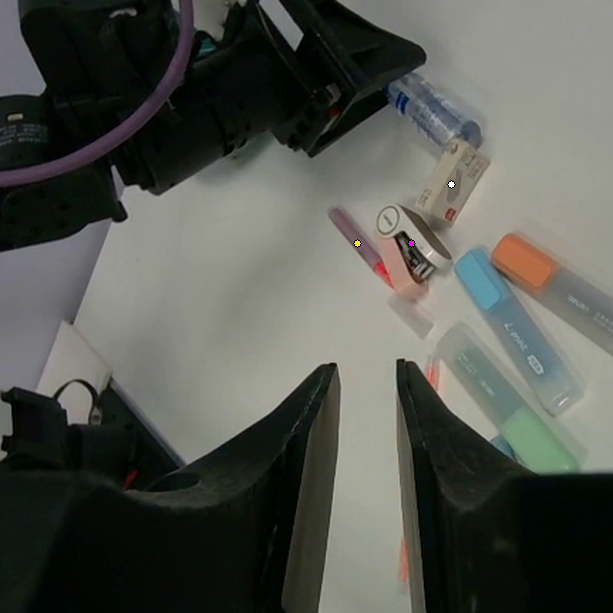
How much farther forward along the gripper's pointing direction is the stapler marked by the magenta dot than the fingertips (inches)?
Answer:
7.9 inches
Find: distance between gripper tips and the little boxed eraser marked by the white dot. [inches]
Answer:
9.9 inches
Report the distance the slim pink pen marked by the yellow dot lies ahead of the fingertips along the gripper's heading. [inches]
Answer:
9.3 inches
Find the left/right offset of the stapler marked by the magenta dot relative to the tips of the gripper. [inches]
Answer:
Right: 0.9 inches
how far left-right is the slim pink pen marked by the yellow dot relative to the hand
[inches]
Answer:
Left: 0.6 inches
